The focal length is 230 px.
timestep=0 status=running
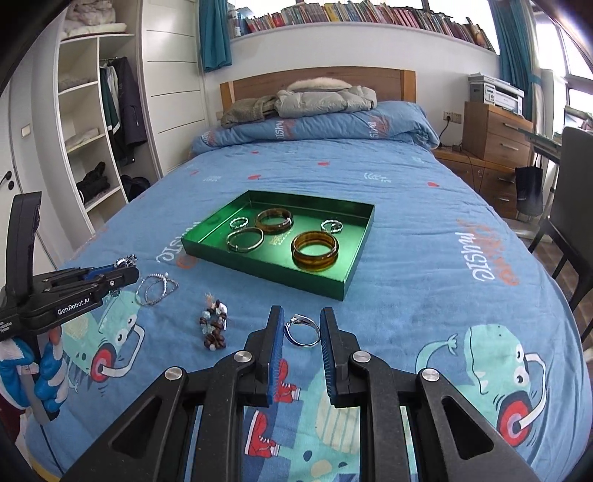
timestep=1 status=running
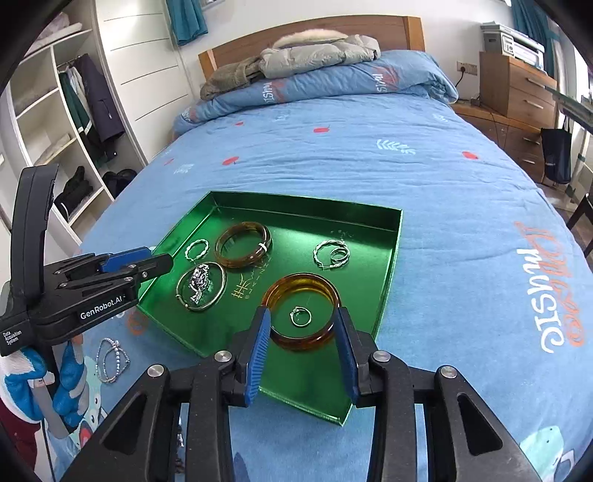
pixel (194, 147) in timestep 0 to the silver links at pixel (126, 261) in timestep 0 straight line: 1.435 m.
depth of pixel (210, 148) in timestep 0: 1.307 m.
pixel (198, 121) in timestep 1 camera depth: 1.046 m.
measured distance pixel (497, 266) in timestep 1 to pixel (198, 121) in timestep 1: 1.406 m.
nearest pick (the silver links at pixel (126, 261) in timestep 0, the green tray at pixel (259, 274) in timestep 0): The silver links.
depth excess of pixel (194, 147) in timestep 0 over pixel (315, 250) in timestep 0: 0.956 m.
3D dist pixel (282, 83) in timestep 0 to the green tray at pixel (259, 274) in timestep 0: 1.737 m.
